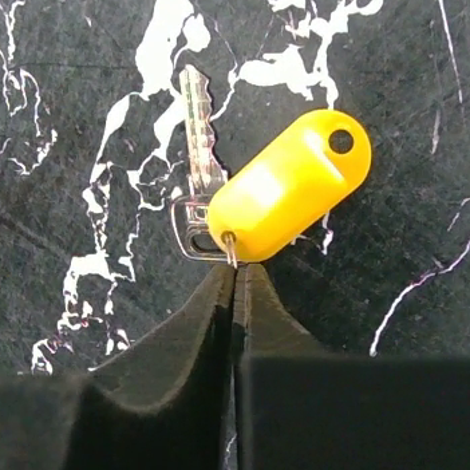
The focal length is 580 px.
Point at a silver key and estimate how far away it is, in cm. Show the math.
Pixel: (206, 174)
Opposite edges: (186, 66), (204, 260)
Size in pixels = √((204 - 186)² + (260 - 66)²) = 195 px
Actual size ≈ 5.3 cm
Depth = focal length × actual size / size in pixels = 580 × 5.3 / 195 = 15.8 cm
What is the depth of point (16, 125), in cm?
17.0
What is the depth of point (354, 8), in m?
0.131
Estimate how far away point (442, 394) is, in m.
0.033
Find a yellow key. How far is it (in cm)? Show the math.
Pixel: (308, 168)
Opposite edges: (222, 247), (358, 125)
Size in pixels = √((358 - 222)² + (247 - 125)²) = 183 px
Actual size ≈ 4.6 cm
Depth = focal length × actual size / size in pixels = 580 × 4.6 / 183 = 14.6 cm
